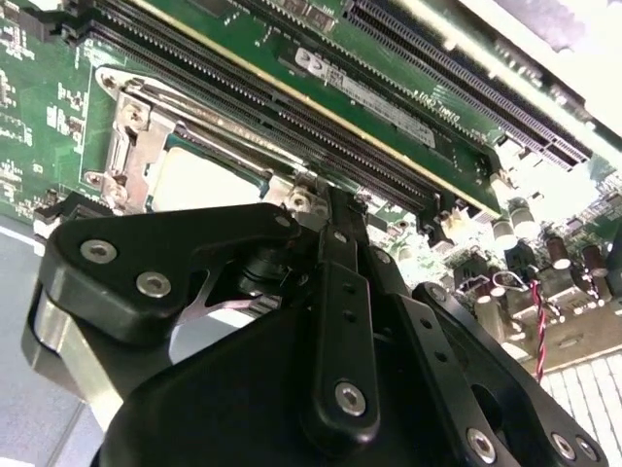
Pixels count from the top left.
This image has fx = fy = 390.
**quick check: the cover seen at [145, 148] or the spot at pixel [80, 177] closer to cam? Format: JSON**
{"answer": "cover seen at [145, 148]"}

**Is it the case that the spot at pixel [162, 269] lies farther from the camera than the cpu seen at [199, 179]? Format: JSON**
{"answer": false}

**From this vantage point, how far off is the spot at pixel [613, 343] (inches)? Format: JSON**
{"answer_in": 5.8}

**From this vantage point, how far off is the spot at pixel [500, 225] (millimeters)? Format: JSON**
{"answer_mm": 156}

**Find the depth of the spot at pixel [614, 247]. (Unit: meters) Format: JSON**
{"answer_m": 0.154}

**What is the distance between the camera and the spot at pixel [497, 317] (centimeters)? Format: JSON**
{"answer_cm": 18.0}

